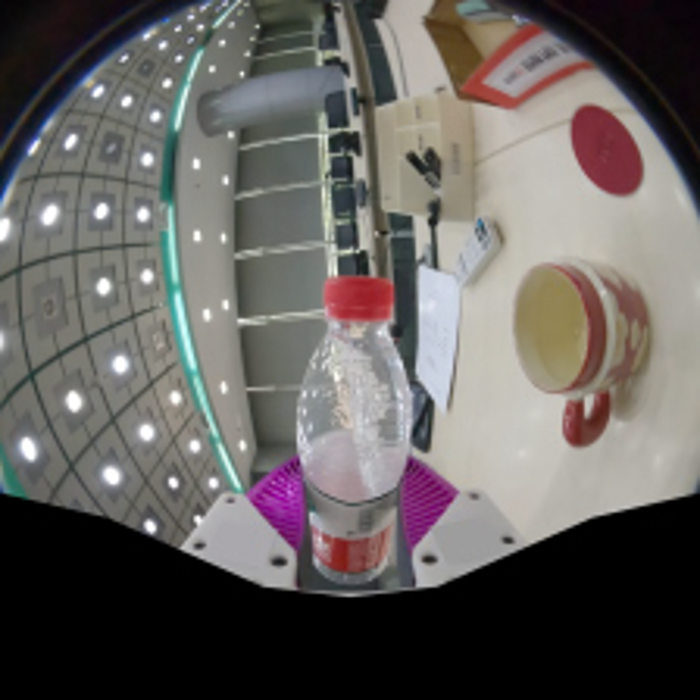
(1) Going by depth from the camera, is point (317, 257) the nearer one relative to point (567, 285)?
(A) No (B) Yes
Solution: A
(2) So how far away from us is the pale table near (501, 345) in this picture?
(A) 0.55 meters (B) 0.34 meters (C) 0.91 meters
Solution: B
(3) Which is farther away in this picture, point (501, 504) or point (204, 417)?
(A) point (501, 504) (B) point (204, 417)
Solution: B
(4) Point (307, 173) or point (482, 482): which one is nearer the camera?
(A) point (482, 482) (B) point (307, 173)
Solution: A
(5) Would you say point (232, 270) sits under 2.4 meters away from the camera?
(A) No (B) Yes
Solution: A
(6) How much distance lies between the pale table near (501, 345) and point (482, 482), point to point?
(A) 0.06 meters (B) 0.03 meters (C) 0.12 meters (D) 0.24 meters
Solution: D
